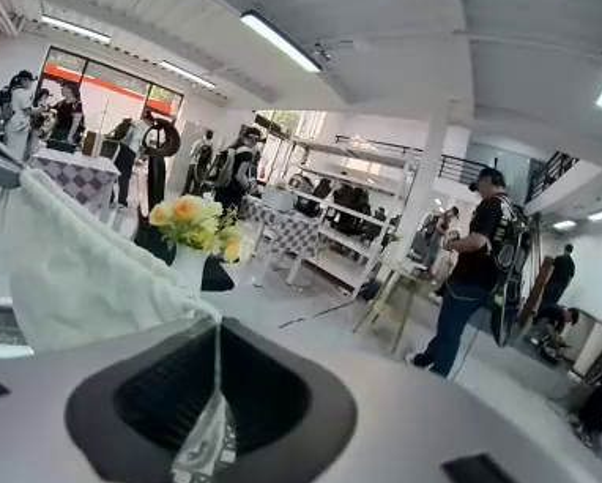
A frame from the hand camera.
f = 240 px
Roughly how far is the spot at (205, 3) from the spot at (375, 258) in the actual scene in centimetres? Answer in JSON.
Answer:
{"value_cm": 370}
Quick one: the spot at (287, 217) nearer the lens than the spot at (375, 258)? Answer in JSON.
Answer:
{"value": true}
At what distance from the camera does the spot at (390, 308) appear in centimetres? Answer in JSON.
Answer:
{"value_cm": 254}
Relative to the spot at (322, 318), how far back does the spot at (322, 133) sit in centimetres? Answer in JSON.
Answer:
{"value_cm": 260}
